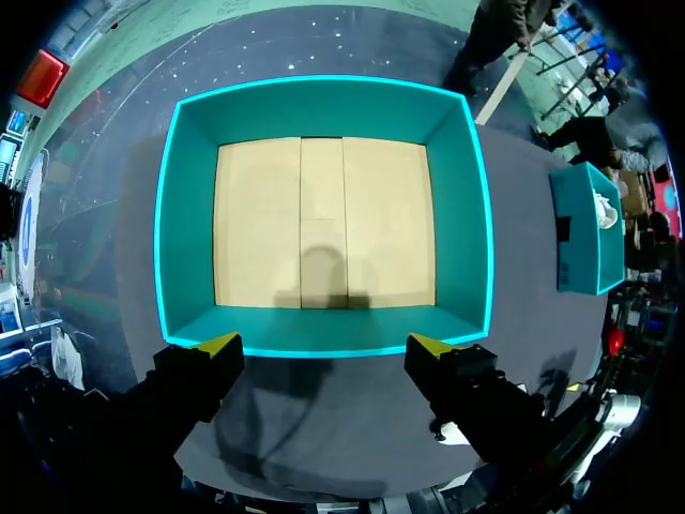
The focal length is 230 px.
the spot at 230,114 range from camera - 0.240 m
lens-to-spot at 149,267 distance - 0.326 m
larger camera distance the spot at 385,145 or the spot at 297,101 - the spot at 385,145
depth of the spot at 459,118 - 0.219 m
dist the empty teal shoebox at 471,193 to the spot at 230,114 - 0.328 m
the empty teal shoebox at 471,193 distance from lens - 0.230 m
range to the spot at 278,375 - 0.338 m
lens-to-spot at 276,136 distance - 0.317 m
